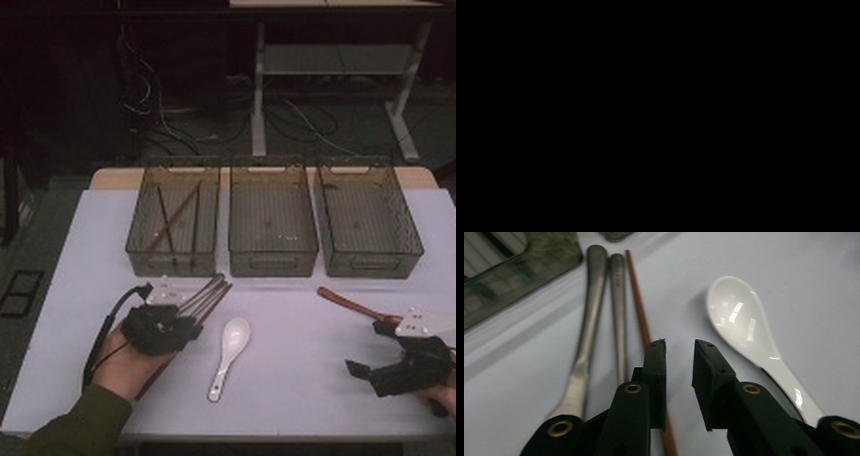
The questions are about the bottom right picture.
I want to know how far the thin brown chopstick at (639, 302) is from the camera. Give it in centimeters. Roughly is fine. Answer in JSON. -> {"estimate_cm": 16}
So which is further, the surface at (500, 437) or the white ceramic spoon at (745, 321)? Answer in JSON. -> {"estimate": "white ceramic spoon at (745, 321)"}
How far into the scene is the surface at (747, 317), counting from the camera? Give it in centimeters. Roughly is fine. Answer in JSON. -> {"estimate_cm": 15}
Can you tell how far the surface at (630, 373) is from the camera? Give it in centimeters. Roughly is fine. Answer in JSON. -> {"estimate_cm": 14}
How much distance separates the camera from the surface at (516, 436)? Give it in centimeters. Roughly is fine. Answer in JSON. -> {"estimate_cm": 11}
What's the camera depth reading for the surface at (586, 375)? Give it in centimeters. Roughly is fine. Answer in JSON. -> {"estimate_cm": 13}
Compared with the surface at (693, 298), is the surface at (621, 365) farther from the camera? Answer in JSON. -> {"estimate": false}
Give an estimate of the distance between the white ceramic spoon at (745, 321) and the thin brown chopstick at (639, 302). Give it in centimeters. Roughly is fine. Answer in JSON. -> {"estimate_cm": 8}
